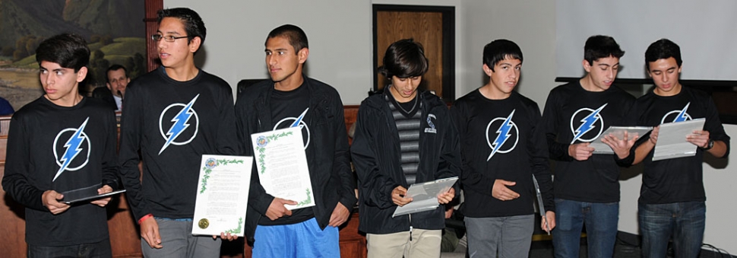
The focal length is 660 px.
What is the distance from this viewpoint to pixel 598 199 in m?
3.50

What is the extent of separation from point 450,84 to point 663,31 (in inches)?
158

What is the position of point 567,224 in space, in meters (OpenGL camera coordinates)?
(1.08, -0.52, -3.57)

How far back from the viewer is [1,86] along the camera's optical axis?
7875 millimetres

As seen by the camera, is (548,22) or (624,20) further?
(548,22)

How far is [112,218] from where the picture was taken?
14.3ft

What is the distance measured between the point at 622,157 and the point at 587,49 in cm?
63

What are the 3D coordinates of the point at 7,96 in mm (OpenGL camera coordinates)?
(-4323, 392, -7867)

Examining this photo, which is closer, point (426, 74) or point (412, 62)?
point (412, 62)

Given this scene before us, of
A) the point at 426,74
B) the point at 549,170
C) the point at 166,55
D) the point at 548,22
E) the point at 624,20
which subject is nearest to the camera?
the point at 166,55

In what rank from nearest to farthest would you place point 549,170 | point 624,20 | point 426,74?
point 549,170
point 624,20
point 426,74

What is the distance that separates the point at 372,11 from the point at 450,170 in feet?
19.1

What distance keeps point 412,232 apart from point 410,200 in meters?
0.27

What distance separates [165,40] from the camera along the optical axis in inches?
112

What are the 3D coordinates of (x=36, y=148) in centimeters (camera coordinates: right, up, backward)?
(-147, -8, -291)

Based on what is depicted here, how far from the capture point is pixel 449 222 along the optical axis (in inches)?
176

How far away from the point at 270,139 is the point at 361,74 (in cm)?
575

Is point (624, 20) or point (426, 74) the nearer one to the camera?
point (624, 20)

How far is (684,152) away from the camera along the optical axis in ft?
11.5

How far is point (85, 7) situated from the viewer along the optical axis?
8.05m

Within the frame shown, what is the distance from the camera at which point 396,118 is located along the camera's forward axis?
3.13 m

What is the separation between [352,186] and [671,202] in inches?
69.8

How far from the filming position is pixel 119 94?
24.0ft
